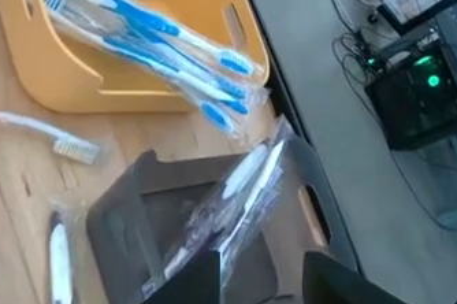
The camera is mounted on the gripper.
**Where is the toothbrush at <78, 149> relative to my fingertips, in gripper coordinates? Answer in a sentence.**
Move 0.113 meters left, 0.027 meters down and 0.213 meters forward.

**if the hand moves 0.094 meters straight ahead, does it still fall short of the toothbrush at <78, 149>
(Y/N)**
Y

